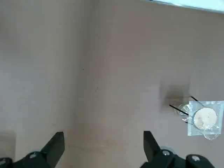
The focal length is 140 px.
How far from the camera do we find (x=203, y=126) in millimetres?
470

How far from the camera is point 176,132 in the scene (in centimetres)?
60.9

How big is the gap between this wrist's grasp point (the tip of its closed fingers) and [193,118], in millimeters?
430

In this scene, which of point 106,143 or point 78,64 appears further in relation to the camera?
point 106,143

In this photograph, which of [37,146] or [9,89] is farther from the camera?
[37,146]

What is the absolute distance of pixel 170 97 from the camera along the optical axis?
0.586m

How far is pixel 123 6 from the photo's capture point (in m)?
0.532

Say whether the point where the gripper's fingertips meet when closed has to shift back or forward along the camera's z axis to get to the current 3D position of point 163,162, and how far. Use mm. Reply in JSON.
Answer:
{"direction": "back", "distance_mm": 70}

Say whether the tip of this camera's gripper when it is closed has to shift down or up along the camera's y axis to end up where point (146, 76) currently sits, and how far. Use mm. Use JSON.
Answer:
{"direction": "up", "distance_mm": 89}

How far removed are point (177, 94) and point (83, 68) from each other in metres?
0.417

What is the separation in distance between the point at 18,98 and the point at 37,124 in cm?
13.4

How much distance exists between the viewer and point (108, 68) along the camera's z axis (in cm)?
56.0

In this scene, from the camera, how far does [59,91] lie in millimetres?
564

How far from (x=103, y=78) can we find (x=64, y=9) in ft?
1.002

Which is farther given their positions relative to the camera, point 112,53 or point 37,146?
point 37,146

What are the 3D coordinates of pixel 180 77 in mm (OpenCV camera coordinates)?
(291, -30, 577)

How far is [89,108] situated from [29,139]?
0.298 m

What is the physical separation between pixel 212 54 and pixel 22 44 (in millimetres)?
785

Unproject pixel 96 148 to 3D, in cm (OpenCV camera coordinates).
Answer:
(-7.0, 28.7, 60.3)

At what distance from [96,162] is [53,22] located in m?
0.621

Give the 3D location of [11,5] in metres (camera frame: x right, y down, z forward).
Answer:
(-0.384, -0.301, 0.514)

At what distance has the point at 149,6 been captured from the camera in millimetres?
536

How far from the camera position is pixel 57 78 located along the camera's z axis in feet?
1.826

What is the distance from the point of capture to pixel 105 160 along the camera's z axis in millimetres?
612

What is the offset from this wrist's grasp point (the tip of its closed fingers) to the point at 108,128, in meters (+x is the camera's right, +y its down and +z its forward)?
(-0.010, 0.137, 0.438)
